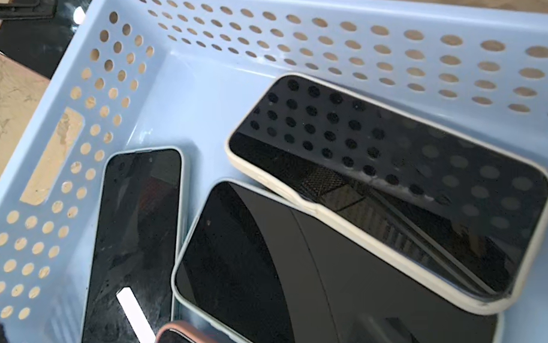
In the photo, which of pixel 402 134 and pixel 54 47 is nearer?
pixel 402 134

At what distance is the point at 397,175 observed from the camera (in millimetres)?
237

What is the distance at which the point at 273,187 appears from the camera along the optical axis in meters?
0.251

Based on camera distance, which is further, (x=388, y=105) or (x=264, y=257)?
(x=388, y=105)

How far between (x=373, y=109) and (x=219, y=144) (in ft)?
0.346

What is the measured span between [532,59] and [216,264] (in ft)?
0.580

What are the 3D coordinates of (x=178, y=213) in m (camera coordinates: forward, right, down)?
(0.280, -0.068, 0.027)

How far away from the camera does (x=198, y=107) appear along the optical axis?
30.9cm

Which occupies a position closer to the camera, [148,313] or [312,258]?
[312,258]

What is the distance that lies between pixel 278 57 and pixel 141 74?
4.47 inches

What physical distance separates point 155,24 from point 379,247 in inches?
8.29

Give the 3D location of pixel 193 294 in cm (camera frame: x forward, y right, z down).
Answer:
(24.5, -4.9, 6.7)

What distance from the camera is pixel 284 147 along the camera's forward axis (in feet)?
0.834

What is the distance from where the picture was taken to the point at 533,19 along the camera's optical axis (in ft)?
0.573

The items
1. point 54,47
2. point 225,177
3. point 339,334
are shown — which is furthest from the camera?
point 54,47

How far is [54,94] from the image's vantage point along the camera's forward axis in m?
0.248

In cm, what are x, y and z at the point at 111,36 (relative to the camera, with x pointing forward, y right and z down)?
(27.0, -11.9, -9.2)

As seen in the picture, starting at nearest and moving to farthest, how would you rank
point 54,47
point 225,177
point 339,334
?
1. point 339,334
2. point 225,177
3. point 54,47

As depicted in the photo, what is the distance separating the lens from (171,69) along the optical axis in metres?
0.326

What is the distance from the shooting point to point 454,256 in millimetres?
219

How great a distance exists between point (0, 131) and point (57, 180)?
7.28 inches

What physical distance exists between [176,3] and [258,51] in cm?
6.4

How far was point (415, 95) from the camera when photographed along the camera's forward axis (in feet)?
0.835
